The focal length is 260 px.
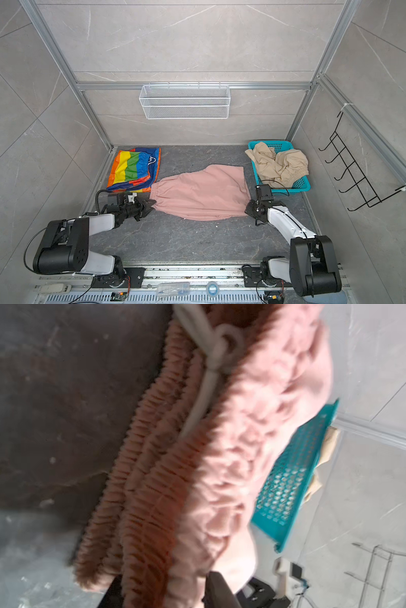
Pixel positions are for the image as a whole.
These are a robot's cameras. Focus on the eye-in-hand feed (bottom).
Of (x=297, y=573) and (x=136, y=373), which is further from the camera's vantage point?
(x=297, y=573)

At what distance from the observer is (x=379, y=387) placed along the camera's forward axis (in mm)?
713

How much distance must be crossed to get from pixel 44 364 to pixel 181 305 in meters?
0.058

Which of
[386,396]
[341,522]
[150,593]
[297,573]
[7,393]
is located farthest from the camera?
[341,522]

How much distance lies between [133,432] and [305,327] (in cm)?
7.4

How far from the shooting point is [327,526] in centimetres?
85.2

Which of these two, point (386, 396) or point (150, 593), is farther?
point (386, 396)

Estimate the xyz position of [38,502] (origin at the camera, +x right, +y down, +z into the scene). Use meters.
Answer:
(-0.052, 0.014, 0.077)

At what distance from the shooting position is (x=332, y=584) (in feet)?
2.662

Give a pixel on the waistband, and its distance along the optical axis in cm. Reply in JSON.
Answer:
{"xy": [149, 479], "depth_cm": 9.2}

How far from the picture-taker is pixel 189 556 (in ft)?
0.268

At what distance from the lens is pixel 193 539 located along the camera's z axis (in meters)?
0.083

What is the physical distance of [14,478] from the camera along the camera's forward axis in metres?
0.067

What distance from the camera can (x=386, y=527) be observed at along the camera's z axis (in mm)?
822

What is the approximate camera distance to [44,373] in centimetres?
6.4

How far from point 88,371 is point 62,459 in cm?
2.8

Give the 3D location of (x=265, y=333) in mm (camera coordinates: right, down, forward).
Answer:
(20, -38, 90)

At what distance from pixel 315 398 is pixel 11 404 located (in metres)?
0.109
